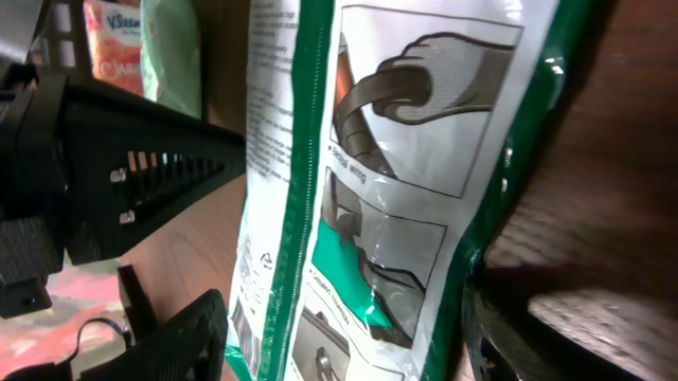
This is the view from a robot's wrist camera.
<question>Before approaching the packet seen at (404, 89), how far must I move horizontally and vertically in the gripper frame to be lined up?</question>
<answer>1.9 cm to the right, 5.7 cm up.</answer>
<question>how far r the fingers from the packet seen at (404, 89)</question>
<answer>~6.6 cm.</answer>
